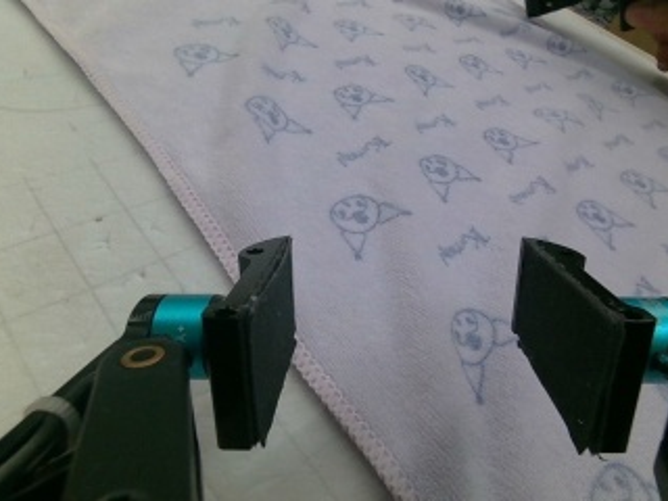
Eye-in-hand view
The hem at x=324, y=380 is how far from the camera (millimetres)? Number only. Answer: 122
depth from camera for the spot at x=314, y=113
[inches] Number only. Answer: 8.2
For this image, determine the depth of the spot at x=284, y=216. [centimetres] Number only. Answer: 16.1
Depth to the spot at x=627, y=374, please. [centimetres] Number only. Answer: 6.8
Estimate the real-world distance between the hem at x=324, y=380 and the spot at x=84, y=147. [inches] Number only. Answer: 4.6
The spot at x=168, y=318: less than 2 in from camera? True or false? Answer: False
